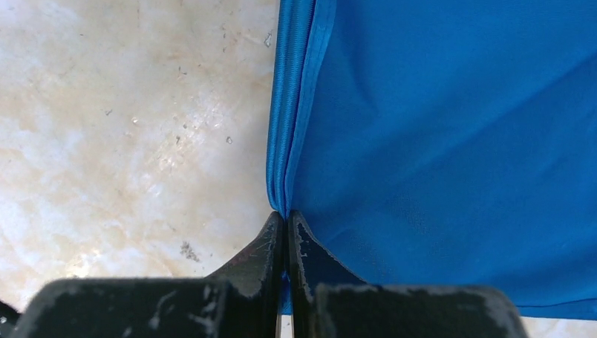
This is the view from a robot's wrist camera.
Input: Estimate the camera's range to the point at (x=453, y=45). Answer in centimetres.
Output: 14.3 centimetres.
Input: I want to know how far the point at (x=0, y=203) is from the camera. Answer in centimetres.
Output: 14.1 centimetres.
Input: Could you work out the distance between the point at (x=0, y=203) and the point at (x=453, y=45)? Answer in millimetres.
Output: 215 millimetres.
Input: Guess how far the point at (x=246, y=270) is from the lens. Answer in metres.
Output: 0.080 metres.
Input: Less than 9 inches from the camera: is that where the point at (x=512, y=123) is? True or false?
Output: True.
